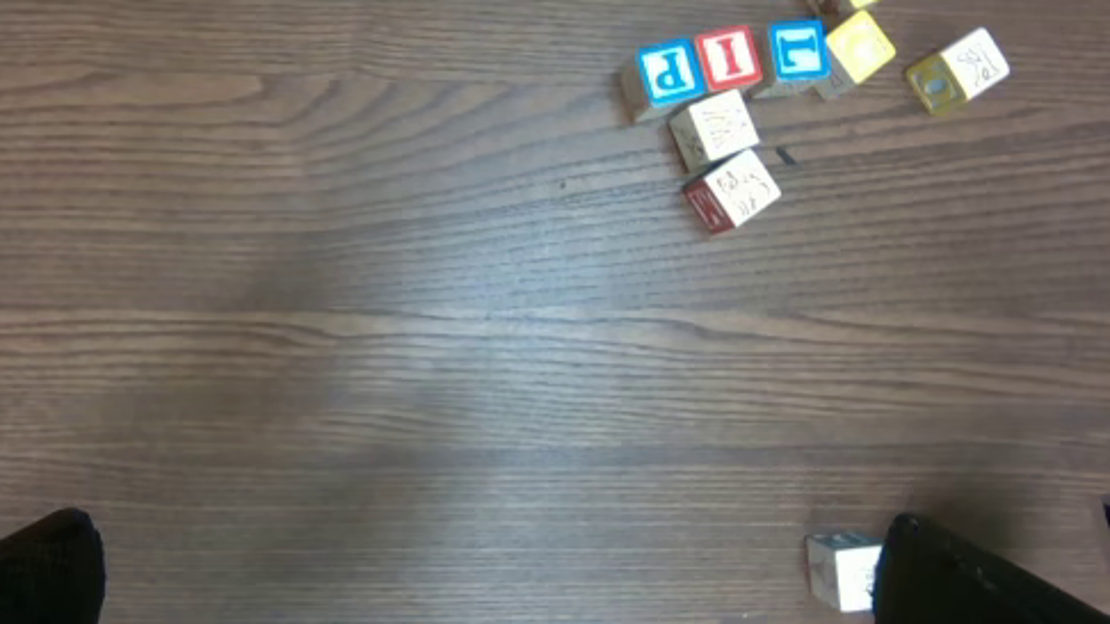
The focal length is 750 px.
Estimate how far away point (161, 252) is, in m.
0.37
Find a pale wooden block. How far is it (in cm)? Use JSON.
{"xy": [843, 554], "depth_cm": 36.9}
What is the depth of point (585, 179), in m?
0.40
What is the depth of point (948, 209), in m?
0.42
